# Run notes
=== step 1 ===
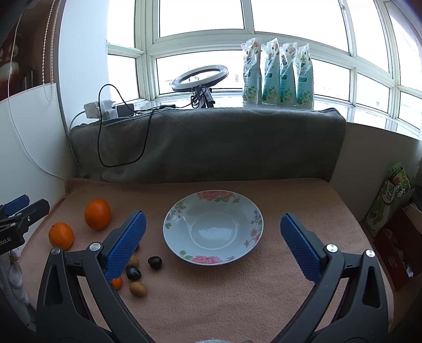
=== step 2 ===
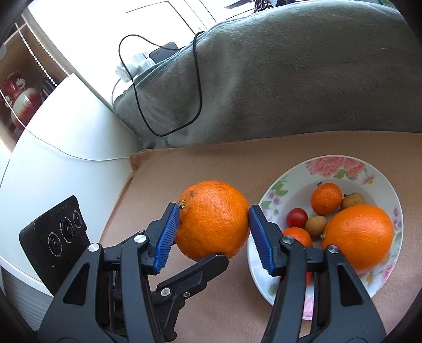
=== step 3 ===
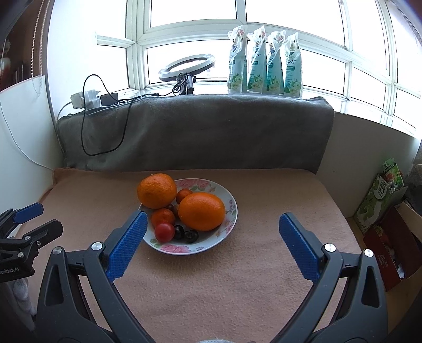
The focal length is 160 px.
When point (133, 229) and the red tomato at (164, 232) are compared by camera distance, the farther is the red tomato at (164, 232).
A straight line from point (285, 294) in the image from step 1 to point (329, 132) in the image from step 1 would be 36 cm long.
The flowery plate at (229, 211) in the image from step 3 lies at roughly 28 cm from the camera.
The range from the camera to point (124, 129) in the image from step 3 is 33 cm.
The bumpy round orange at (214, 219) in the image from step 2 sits 11 cm from the camera.
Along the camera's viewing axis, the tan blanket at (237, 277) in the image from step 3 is 19 cm out.
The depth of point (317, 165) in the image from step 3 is 38 cm.
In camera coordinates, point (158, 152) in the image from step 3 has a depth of 36 cm.
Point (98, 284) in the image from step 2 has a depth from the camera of 4 cm.
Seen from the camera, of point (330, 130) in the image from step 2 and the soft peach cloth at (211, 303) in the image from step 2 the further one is point (330, 130) in the image from step 2.
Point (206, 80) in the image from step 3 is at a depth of 98 cm.
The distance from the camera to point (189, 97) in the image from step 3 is 32 cm.
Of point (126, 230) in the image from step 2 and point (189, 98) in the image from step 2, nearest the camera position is point (189, 98) in the image from step 2.
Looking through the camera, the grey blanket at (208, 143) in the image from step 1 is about 35 cm away.
